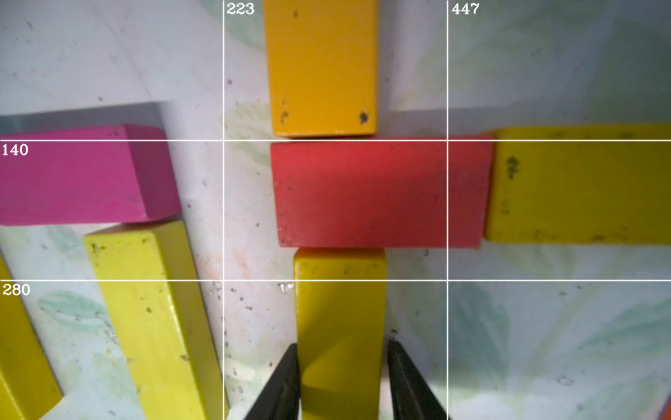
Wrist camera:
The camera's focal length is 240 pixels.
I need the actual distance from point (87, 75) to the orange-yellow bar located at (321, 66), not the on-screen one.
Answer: 9 cm
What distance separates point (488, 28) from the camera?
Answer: 7 cm
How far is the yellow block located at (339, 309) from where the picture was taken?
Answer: 7 cm
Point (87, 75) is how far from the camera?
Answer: 8 cm
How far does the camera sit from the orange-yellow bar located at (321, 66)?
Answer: 6 cm
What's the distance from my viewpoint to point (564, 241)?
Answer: 6 cm
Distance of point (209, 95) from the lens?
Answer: 8 cm
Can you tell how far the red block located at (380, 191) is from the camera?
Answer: 7 cm
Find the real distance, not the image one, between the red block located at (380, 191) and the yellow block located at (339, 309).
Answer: 4 cm
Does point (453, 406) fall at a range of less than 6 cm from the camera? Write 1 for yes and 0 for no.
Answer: 0
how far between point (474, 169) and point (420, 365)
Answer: 8 cm
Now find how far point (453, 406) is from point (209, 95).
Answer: 15 cm
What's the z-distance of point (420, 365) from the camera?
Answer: 9 cm
